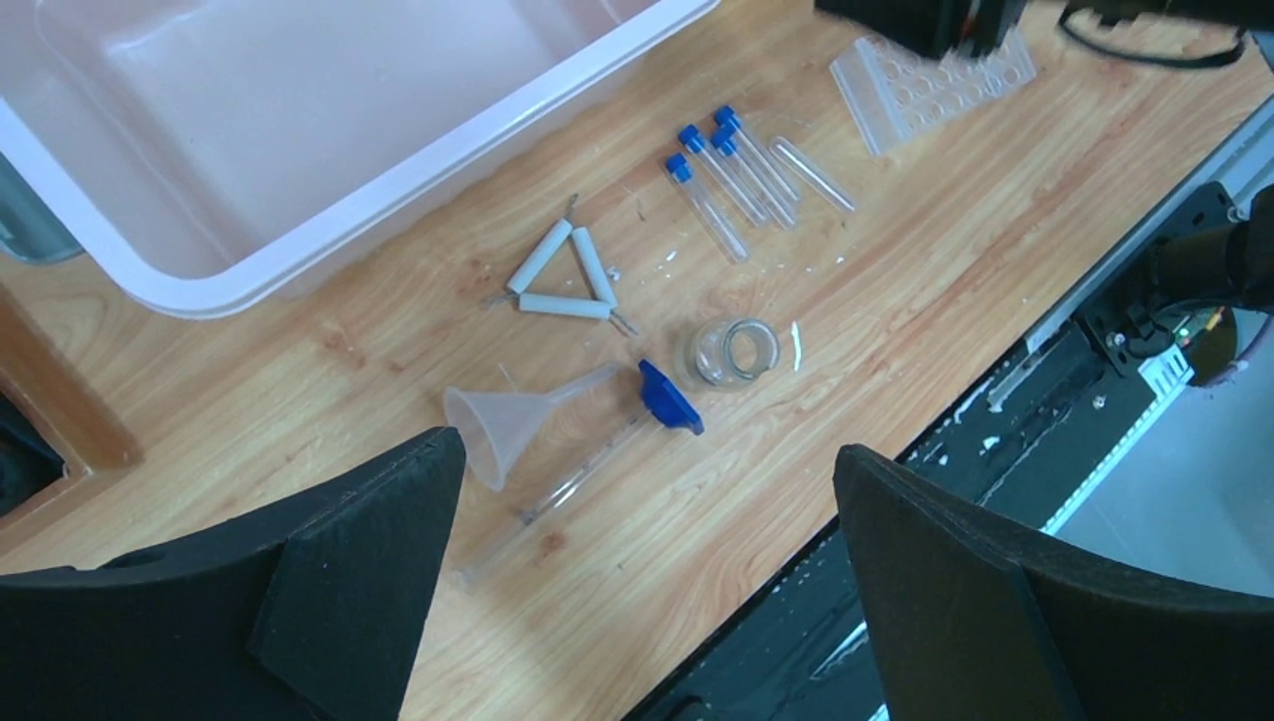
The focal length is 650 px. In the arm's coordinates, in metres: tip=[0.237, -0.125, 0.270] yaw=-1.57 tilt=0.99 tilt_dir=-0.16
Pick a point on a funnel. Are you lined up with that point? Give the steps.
Funnel: at (498, 419)
Spot straight below the gripper: (546, 435)
Error right in the picture ≈ -0.030 m
Error up in the picture ≈ 0.009 m
Picture right, in the arm's axes = (cos(yaw), sin(yaw)) = (cos(-1.57), sin(-1.57)) = (0.001, -1.000)
Picture up, in the arm's axes = (-sin(yaw), cos(yaw)) = (1.000, 0.001)
Move = error right × picture right + error up × picture up = -0.030 × (0.001, -1.000) + 0.009 × (1.000, 0.001) = (0.009, 0.030) m
Target = tip + move = (0.237, -0.125) + (0.009, 0.030) = (0.246, -0.095) m
Distance to move = √(0.009² + 0.030²) = 0.031 m
Lined up (within 0.02 m)? 0.031 ≥ 0.02, so no
